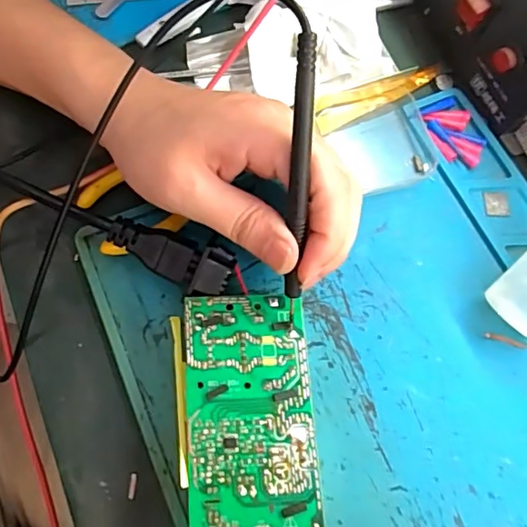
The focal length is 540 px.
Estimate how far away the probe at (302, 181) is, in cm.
22.2
